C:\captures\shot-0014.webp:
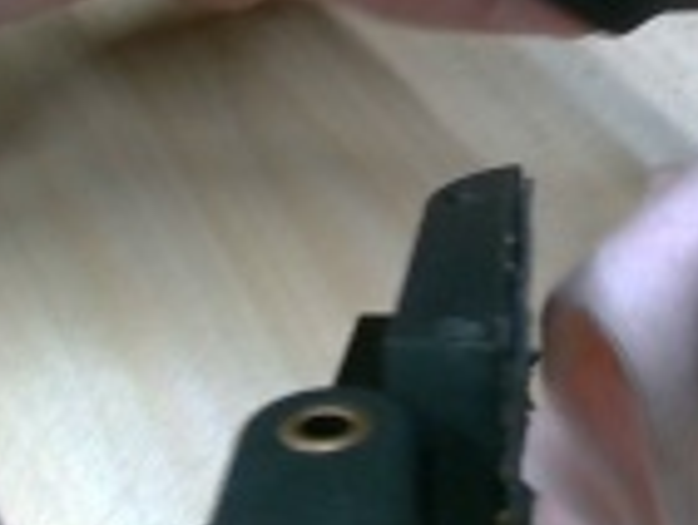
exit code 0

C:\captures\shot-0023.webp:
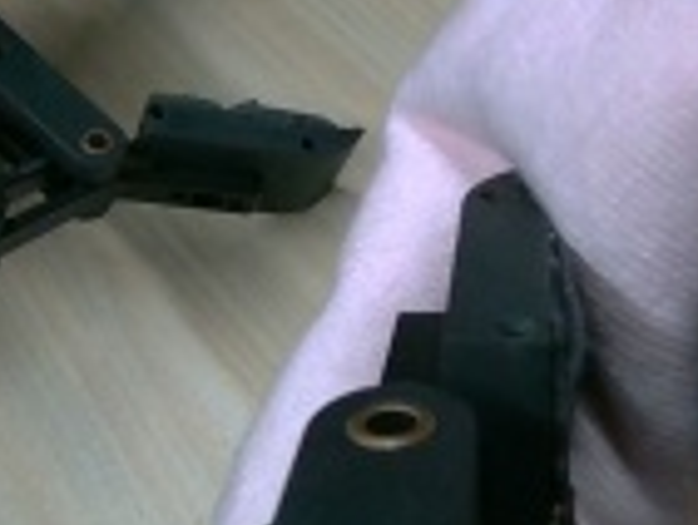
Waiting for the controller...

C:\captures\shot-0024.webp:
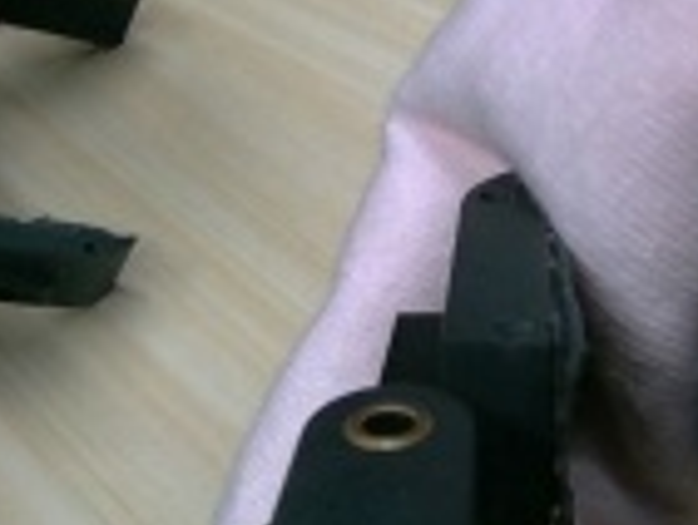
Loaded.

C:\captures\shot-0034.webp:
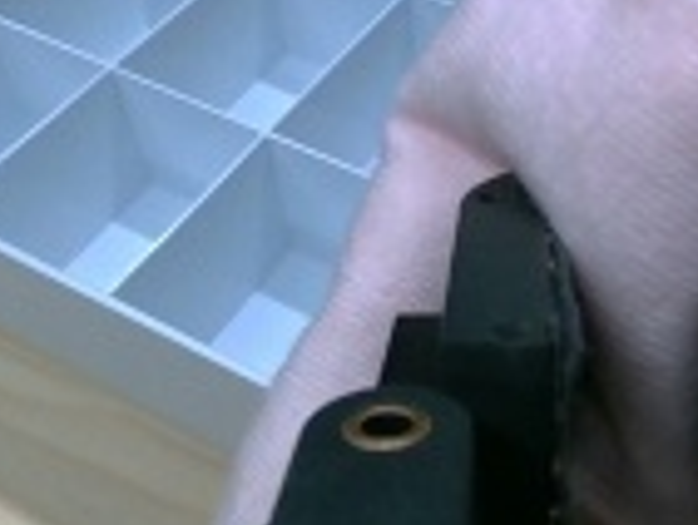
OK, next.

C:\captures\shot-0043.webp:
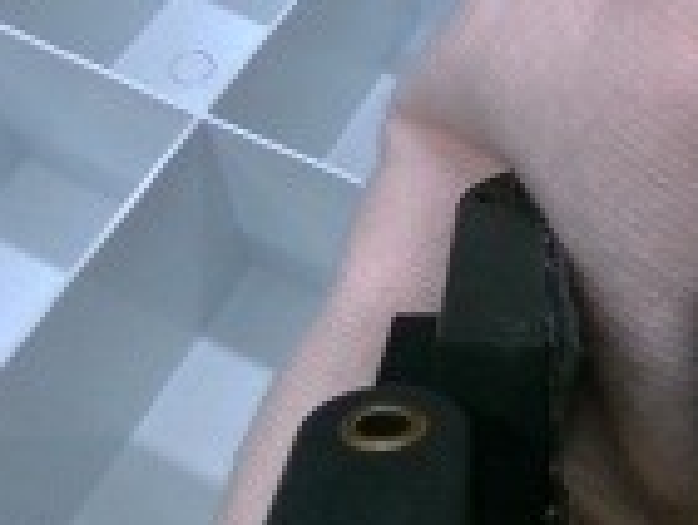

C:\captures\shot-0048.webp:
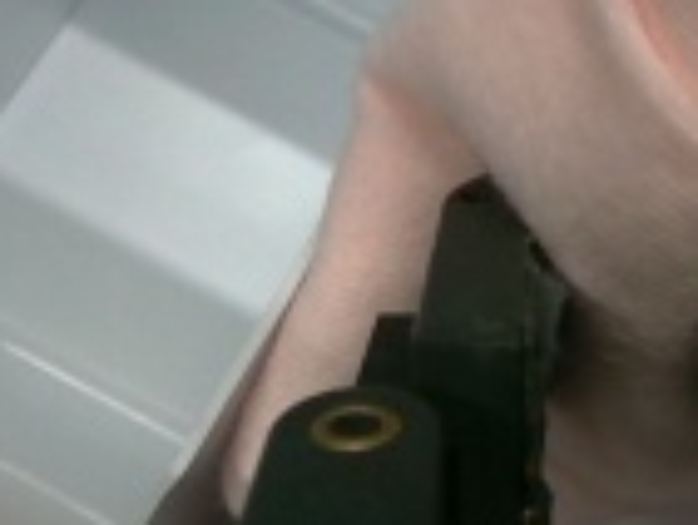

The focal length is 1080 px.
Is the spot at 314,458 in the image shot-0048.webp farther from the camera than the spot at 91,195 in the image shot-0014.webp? Nope.
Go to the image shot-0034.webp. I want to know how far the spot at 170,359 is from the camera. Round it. Approx. 11 inches.
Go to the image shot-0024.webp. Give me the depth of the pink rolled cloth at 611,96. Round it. Approx. 3 inches.
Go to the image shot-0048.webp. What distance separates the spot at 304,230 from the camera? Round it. Approx. 7 inches.
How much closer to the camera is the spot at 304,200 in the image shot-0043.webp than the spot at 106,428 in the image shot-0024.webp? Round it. 2 inches.
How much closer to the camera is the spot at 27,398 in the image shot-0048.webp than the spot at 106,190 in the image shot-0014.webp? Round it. 1 inch.
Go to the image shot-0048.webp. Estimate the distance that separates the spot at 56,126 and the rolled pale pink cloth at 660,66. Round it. Approx. 5 inches.
